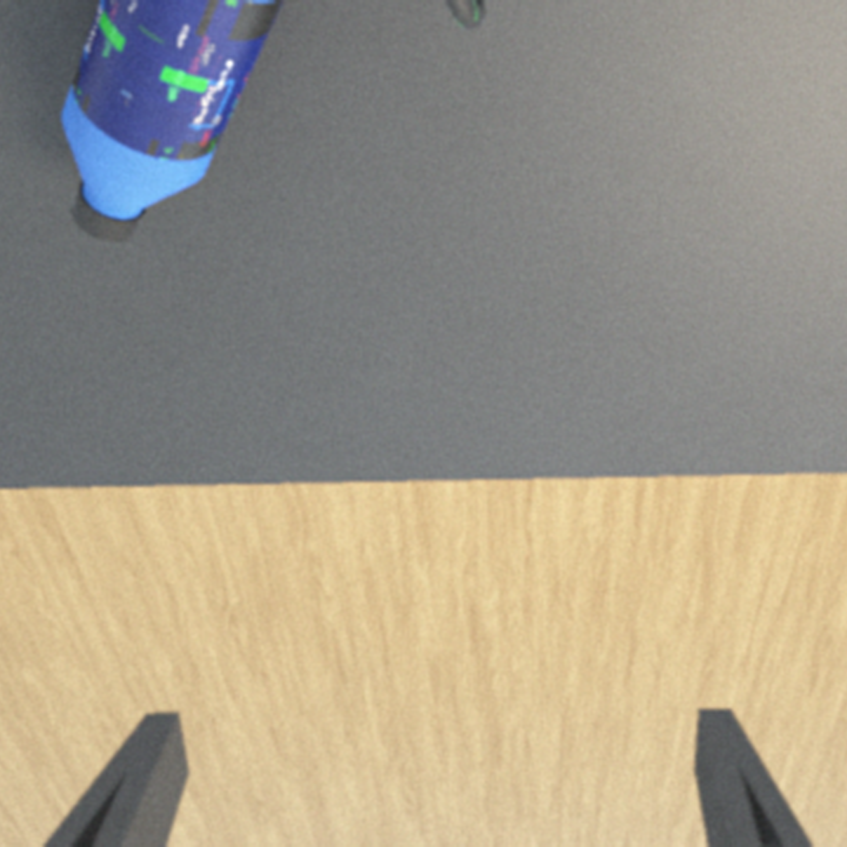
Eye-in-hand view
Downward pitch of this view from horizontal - 44°
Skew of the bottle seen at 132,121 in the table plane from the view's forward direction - 25°
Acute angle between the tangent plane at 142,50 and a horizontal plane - 19°
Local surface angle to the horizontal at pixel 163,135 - 16°
